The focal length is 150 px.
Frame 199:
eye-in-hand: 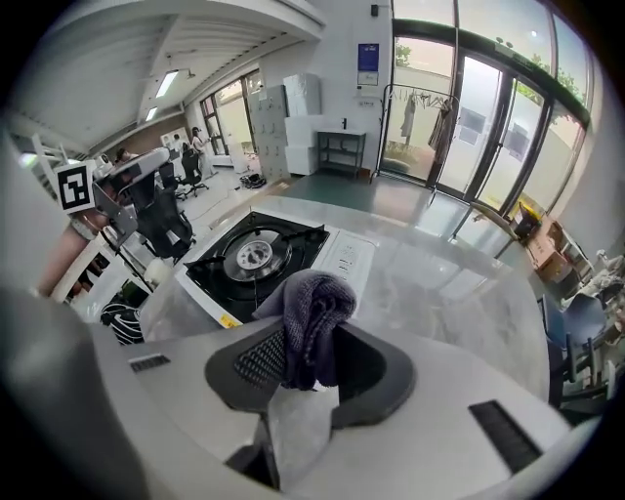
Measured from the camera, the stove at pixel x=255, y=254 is 0.3 m away.
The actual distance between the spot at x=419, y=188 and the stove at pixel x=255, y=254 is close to 2.8 m.
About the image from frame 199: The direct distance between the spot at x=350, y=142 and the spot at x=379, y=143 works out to 0.5 m.
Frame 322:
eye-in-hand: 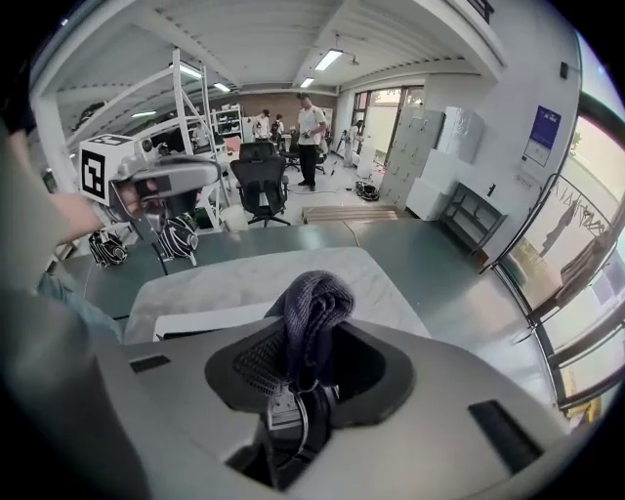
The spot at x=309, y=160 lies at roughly 2.7 m from the camera.
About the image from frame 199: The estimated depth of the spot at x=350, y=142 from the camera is 2.0 m.
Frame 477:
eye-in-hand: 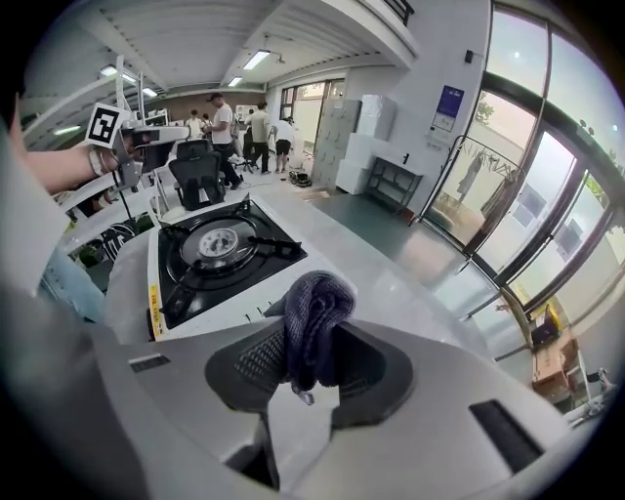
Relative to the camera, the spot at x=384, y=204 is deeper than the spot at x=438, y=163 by 0.8 m.
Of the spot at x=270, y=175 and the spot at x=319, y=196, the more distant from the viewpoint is the spot at x=270, y=175.
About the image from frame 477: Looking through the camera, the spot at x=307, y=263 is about 0.2 m away.
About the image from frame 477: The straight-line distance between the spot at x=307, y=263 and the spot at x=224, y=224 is 0.2 m.
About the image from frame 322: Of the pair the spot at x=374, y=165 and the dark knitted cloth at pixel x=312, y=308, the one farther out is the spot at x=374, y=165.
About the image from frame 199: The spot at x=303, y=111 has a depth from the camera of 1.8 m.
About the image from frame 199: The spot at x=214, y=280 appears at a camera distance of 0.2 m.
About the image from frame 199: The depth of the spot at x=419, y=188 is 2.1 m.
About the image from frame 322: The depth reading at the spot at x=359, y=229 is 1.7 m.
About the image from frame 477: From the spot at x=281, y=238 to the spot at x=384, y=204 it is 2.6 m.
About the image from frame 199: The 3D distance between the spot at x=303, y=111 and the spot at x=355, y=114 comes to 0.8 m.
